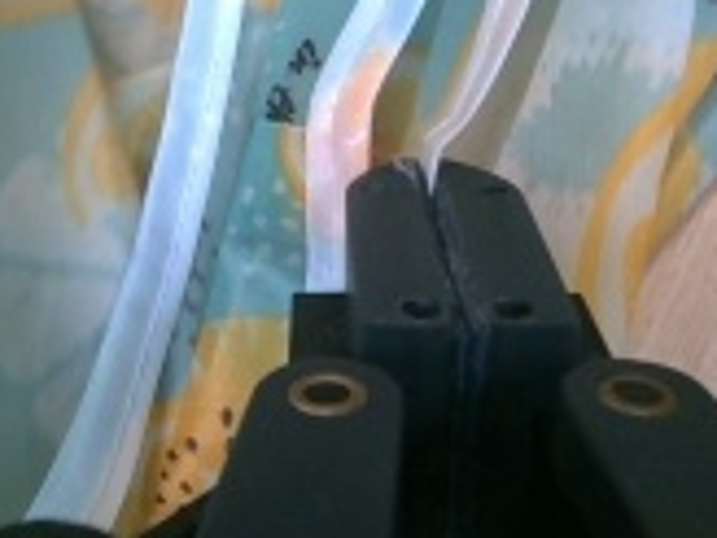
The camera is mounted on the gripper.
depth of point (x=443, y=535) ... 0.09 m.
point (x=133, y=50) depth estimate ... 0.12 m.
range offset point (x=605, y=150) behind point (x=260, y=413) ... 0.04 m.
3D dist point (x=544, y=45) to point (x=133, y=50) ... 0.05 m.
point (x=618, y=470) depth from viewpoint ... 0.07 m.
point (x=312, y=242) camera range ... 0.10 m.
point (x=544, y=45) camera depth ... 0.11 m.
